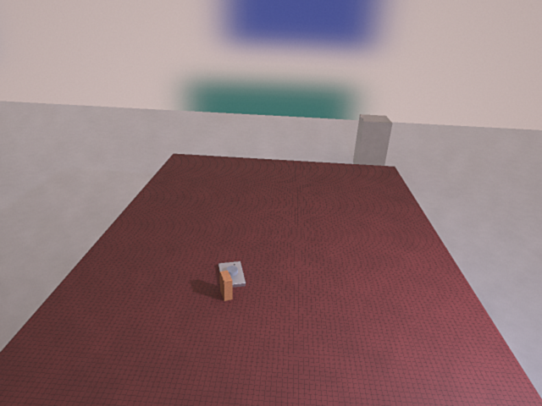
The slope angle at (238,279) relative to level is 3°.
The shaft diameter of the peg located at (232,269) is 0.026 m.
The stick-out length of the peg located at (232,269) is 0.009 m.
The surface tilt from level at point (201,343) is 0°.
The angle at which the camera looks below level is 27°.
